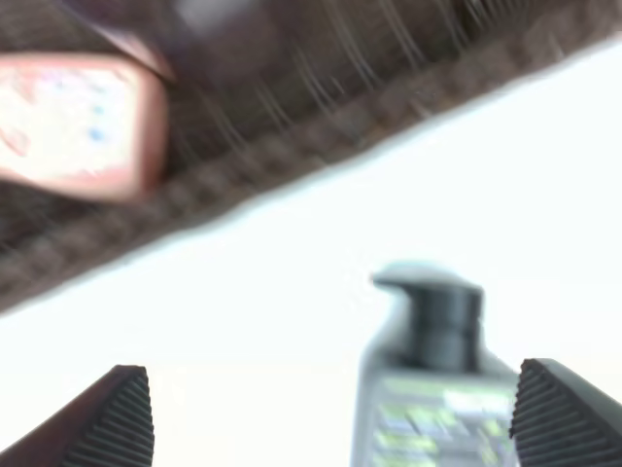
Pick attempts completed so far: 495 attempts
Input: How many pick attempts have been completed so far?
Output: 495 attempts
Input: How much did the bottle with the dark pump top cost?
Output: The photo doesn't show a price, so I can't tell what it cost.
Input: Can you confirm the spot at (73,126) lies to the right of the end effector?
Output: nope
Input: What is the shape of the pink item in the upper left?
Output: It looks like a rectangle with rounded corners.
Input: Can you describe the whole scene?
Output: A blurry close-up shows a bright white surface with a dark-topped pump bottle standing or lying near the bottom. A dark, woven-looking container runs diagonally across the top with a pink item in it. Dark ridged gripper fingers show at the two lower corners.
